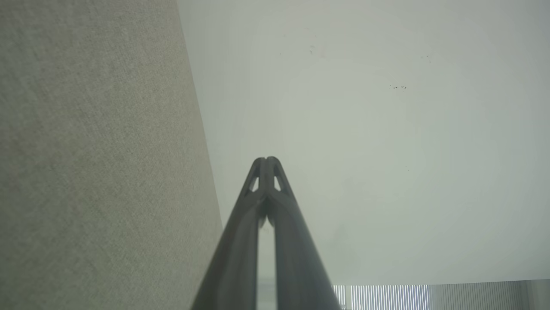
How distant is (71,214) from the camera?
0.455ft

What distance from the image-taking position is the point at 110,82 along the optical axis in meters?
0.168

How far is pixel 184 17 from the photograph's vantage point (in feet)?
1.599

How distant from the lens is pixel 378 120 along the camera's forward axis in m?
0.559

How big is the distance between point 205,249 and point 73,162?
11.63 inches

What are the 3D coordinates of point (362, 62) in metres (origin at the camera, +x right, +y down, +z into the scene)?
(0.215, -0.208, 0.506)

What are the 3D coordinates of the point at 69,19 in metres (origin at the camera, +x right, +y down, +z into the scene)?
(-0.135, -0.086, 0.132)

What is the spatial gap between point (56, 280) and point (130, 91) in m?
0.153

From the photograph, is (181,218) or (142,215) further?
(181,218)

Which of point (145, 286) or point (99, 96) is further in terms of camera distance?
point (145, 286)

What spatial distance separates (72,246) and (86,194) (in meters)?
0.036

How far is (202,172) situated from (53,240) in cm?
24.2

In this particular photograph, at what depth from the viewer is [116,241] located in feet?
0.583

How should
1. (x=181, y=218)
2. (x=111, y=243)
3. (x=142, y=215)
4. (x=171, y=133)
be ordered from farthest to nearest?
(x=181, y=218), (x=171, y=133), (x=142, y=215), (x=111, y=243)

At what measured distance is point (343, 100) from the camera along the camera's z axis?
543 mm

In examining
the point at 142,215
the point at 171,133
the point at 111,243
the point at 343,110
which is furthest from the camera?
the point at 343,110

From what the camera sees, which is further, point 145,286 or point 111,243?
point 145,286

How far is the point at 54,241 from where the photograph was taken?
0.420 ft

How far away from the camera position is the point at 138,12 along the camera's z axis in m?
0.200

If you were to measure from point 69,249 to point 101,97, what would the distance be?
0.111 m

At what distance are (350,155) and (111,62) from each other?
570mm

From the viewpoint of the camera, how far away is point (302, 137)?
23.36 inches

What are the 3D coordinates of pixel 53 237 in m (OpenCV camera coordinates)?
(-0.140, 0.056, 0.127)
